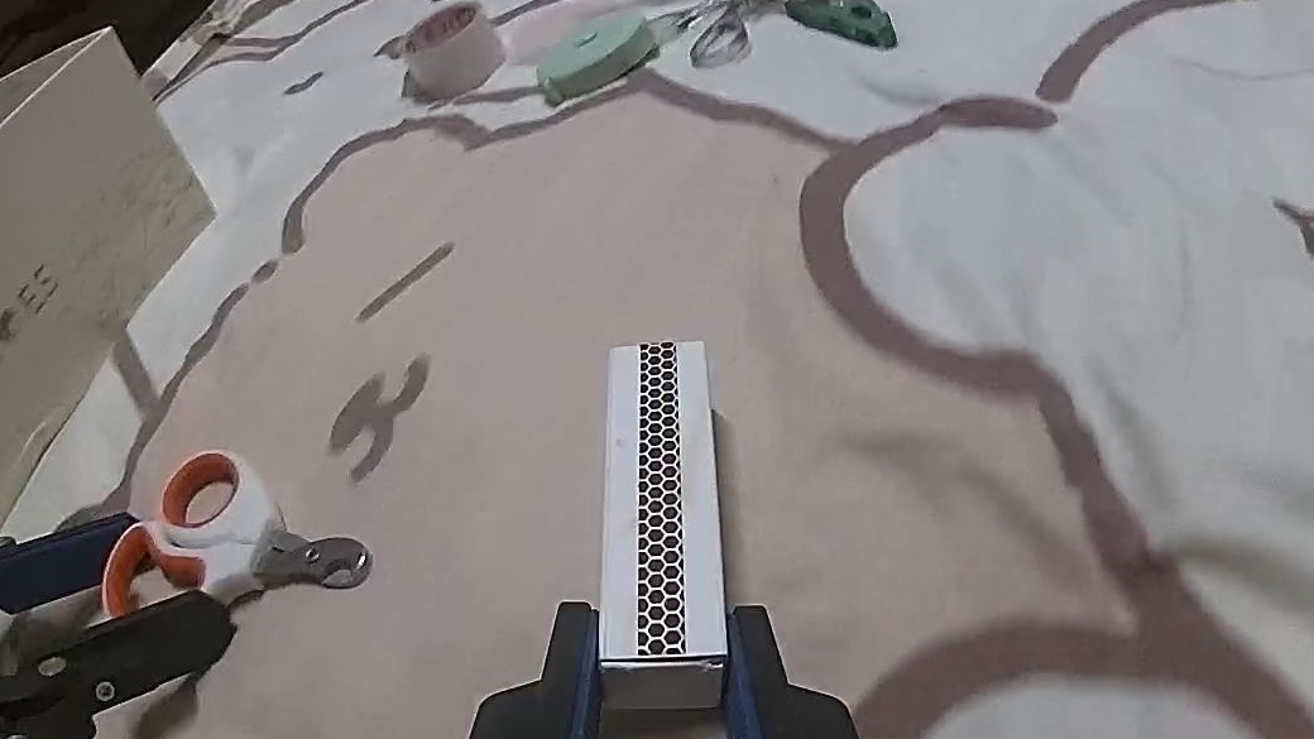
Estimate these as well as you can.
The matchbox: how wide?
1.9 cm

